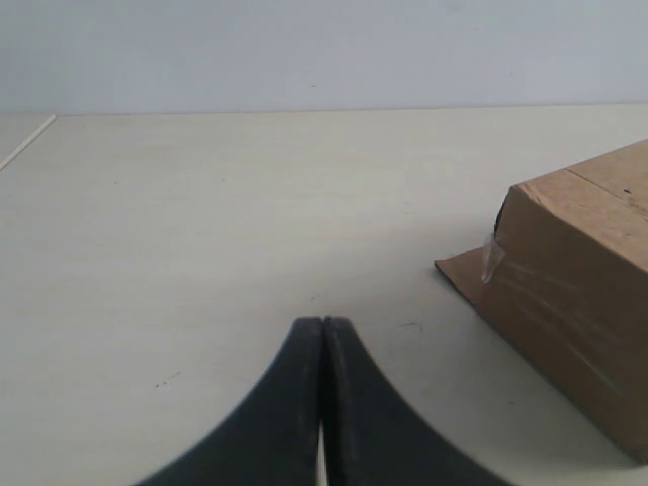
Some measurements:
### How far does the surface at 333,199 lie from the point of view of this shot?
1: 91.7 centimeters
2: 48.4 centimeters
2

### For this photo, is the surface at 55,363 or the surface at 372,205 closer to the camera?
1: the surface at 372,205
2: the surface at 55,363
2

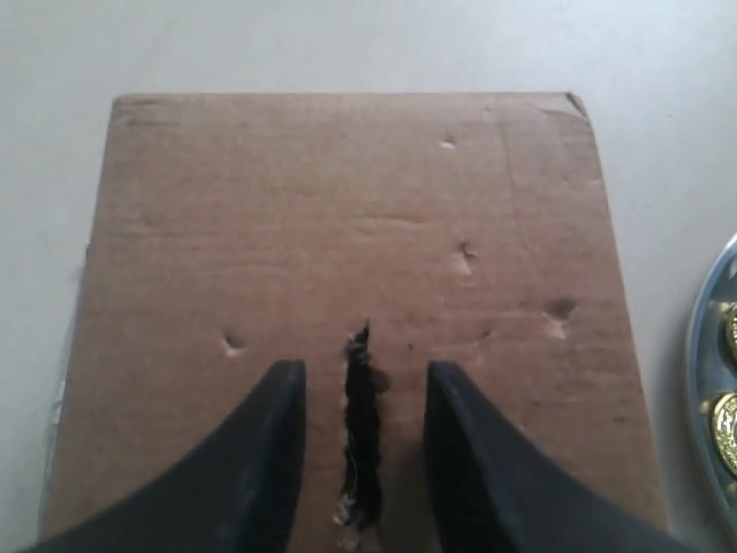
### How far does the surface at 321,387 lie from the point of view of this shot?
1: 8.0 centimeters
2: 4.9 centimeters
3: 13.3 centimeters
3

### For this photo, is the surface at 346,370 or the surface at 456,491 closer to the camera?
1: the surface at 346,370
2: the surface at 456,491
2

